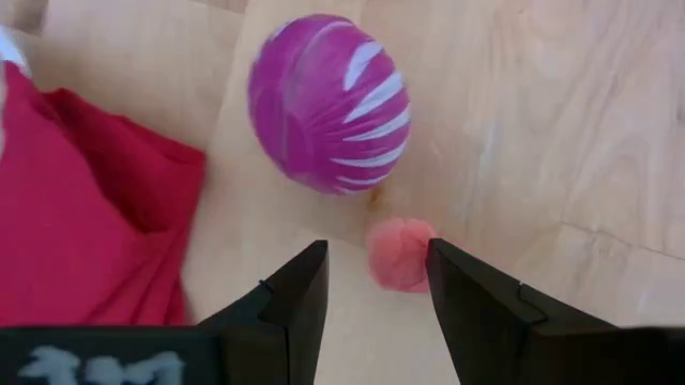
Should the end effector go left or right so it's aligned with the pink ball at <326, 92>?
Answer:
left
